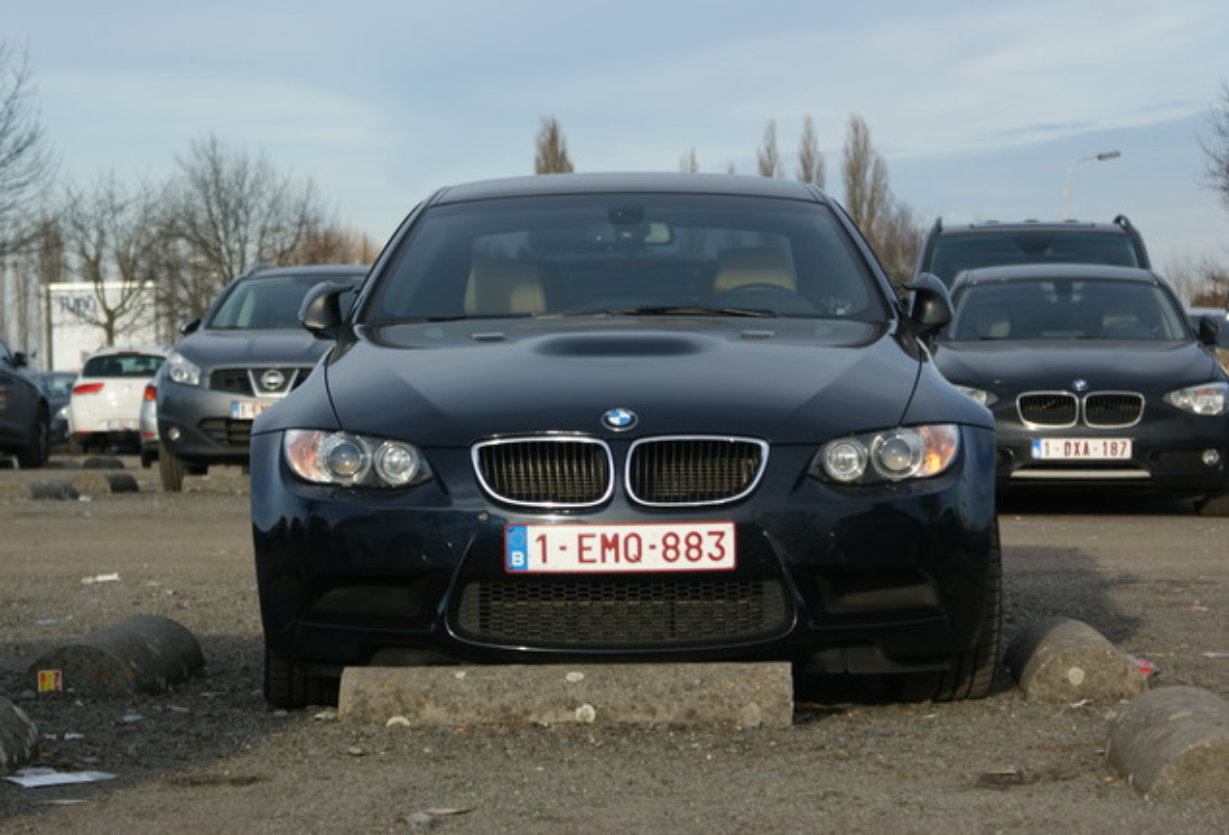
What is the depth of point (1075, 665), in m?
5.594
